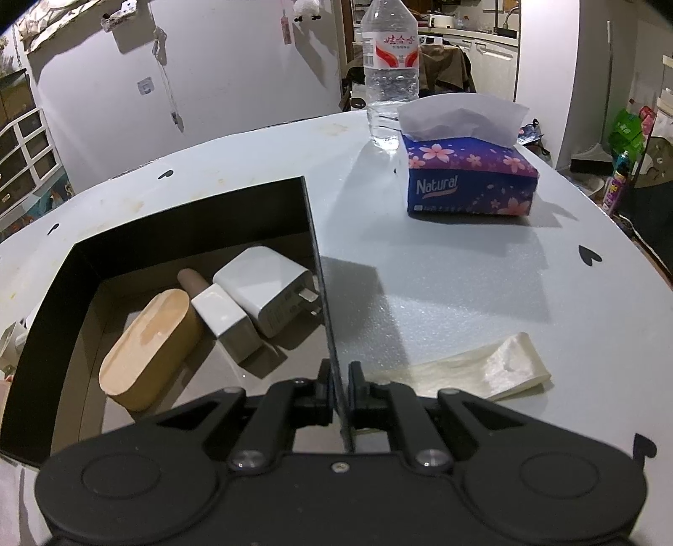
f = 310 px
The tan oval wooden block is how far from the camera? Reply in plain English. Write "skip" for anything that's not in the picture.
That's 0.165 meters.
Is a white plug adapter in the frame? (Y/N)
Y.
